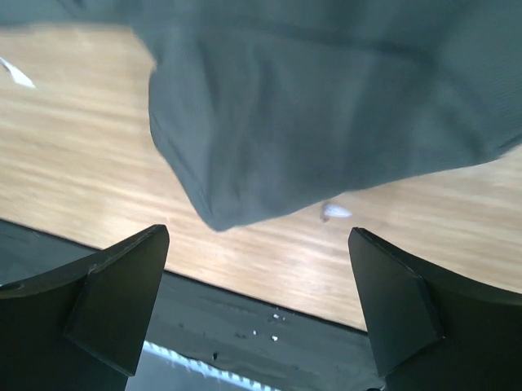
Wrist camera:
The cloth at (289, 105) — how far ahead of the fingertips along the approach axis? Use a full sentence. Along the tool axis, the cloth at (289, 105) sits beyond the tool tip by 0.06 m.
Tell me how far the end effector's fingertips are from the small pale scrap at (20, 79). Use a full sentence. The straight-line distance between the gripper tips and the small pale scrap at (20, 79) is 0.19 m.
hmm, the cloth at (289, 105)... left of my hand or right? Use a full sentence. The cloth at (289, 105) is positioned to the gripper's right.
